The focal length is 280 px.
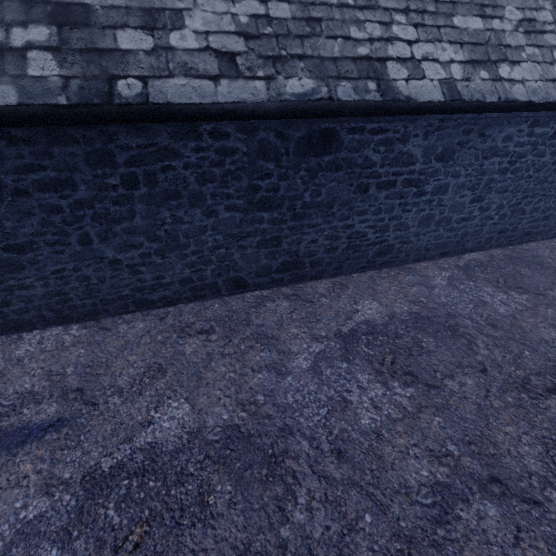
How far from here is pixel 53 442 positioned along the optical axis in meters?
2.97

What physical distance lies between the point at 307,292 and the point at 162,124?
328 centimetres

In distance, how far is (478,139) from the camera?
176 inches

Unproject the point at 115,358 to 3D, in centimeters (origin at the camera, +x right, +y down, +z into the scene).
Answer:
(-225, 111, 383)

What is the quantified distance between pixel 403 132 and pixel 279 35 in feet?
6.90

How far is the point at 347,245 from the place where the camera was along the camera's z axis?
500cm

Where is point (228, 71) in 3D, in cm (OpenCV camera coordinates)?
(-56, -234, 316)

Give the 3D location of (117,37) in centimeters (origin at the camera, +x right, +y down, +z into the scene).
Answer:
(-170, -256, 296)

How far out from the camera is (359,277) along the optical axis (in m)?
5.38

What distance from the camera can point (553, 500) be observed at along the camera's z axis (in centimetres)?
263

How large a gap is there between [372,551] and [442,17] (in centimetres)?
654

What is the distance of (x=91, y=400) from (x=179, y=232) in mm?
2369

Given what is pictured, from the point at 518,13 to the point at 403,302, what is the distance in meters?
4.97

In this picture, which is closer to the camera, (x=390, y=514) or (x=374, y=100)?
(x=390, y=514)

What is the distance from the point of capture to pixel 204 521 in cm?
248

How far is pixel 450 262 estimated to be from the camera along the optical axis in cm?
584

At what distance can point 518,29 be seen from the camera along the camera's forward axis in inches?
172

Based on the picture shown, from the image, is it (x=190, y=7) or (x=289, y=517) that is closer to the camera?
(x=289, y=517)

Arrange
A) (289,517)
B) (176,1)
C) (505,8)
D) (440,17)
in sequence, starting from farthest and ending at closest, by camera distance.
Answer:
(505,8) → (440,17) → (176,1) → (289,517)

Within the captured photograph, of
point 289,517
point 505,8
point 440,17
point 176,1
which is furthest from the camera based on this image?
point 505,8

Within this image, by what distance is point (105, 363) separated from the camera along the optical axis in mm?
3764

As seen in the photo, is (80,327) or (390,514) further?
(80,327)

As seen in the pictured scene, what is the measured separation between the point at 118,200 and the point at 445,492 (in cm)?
478
